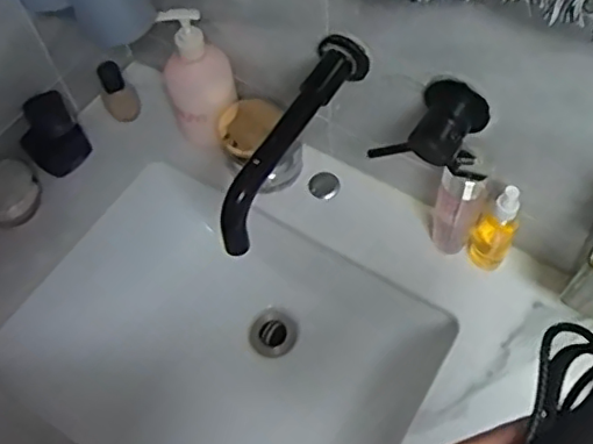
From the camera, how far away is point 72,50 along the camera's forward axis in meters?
0.657

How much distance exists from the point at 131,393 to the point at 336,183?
30.3 cm

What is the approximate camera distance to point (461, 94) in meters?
0.542

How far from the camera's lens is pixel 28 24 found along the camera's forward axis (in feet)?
1.895

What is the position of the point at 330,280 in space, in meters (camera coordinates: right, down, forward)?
(0.040, 0.065, 0.757)

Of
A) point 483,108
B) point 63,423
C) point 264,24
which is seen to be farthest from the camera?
point 63,423

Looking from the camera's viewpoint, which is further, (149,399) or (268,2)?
(149,399)

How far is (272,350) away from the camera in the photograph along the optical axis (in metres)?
0.784

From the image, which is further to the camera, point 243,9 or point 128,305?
point 128,305

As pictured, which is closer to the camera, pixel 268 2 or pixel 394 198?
pixel 268 2

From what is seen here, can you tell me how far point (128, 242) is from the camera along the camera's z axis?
0.703 metres

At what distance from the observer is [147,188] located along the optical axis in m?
0.718

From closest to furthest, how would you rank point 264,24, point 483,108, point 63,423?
point 483,108 → point 264,24 → point 63,423

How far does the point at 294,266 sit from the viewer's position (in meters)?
0.754

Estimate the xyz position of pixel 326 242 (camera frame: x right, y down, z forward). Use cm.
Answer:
(3.3, 2.2, 73.8)

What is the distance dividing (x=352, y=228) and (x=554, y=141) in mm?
247

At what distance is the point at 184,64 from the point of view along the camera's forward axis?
2.043 feet

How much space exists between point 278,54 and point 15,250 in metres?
0.312

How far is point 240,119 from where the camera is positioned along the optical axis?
71.2cm

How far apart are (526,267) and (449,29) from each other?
0.914 feet

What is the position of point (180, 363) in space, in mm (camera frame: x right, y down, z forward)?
(-122, 149, 737)

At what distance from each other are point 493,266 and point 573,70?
0.250m

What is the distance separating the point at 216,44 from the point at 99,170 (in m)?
0.188
